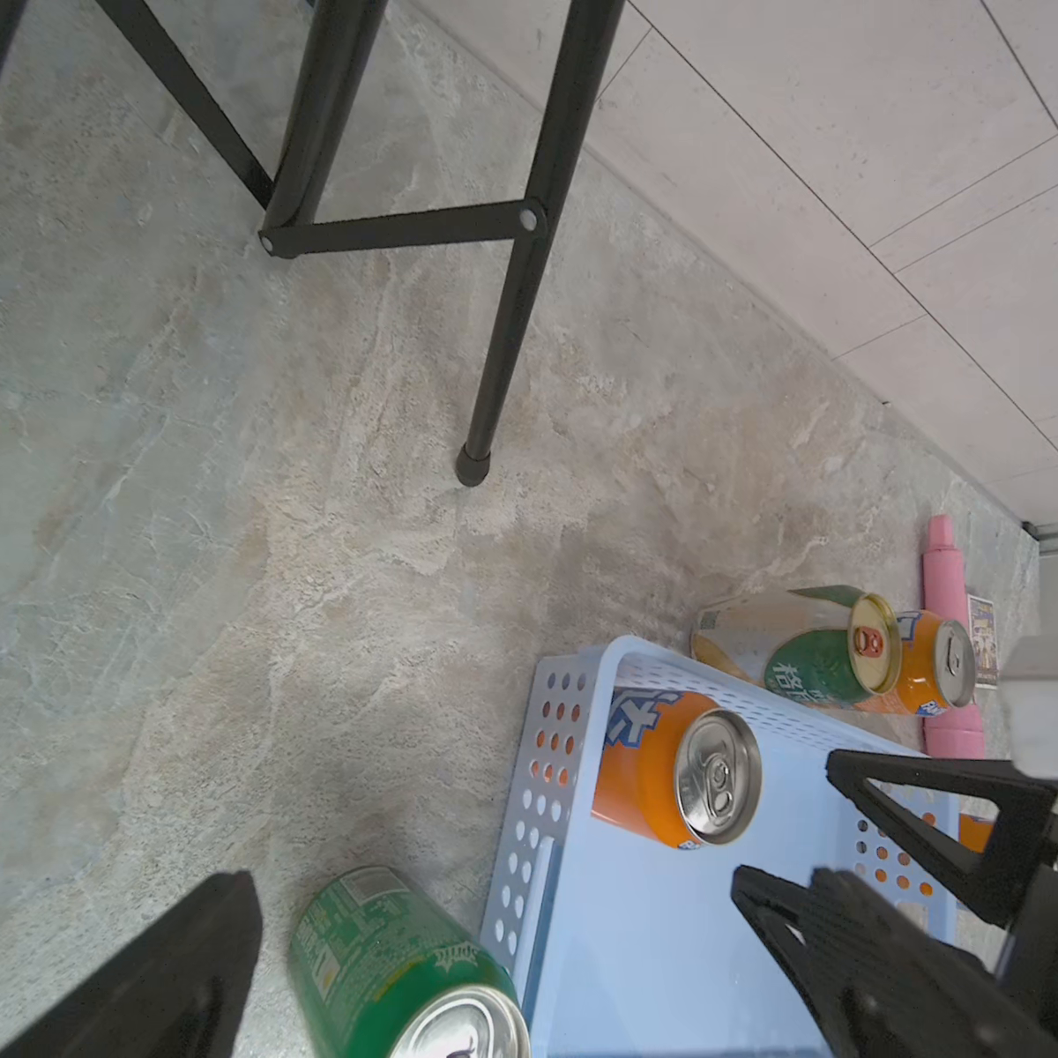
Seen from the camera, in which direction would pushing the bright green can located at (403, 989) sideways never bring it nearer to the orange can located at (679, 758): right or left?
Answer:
left
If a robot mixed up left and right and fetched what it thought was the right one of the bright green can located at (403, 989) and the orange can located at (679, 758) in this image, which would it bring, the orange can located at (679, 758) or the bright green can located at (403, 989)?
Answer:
the bright green can
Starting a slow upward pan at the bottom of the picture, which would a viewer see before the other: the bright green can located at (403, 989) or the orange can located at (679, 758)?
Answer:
the bright green can
